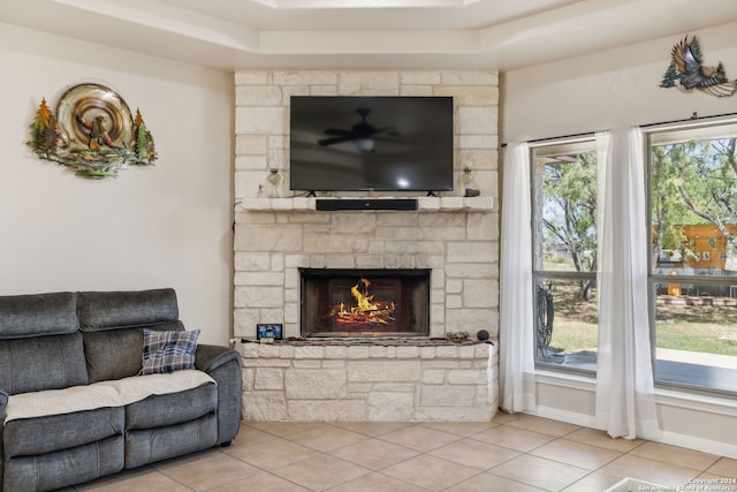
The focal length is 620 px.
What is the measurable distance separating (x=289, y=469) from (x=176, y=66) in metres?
3.13

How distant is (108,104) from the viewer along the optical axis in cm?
444

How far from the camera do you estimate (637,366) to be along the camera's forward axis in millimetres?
4234

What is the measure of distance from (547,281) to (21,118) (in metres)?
3.97

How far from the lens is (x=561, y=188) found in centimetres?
487

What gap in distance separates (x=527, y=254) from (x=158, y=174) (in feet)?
9.59

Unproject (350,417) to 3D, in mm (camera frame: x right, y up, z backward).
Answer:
(-135, -1294, -4699)

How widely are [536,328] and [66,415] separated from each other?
11.2ft

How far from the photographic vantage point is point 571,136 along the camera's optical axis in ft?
15.3

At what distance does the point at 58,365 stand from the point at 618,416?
144 inches

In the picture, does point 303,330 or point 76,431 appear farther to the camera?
point 303,330

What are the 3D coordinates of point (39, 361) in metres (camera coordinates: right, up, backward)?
(-1.96, -0.69, -3.72)

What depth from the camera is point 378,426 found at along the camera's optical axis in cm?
457

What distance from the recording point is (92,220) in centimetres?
440

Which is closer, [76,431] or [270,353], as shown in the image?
[76,431]

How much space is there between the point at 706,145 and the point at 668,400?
67.8 inches

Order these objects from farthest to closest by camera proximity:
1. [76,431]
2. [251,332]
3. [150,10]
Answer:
1. [251,332]
2. [150,10]
3. [76,431]

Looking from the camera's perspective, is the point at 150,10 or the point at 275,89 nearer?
the point at 150,10

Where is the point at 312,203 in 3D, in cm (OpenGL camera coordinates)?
(-42, 32, -466)

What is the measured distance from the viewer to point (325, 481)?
349cm

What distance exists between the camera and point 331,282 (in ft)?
16.7

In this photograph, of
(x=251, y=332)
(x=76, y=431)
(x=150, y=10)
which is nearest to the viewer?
(x=76, y=431)

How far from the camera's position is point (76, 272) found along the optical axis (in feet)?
14.2
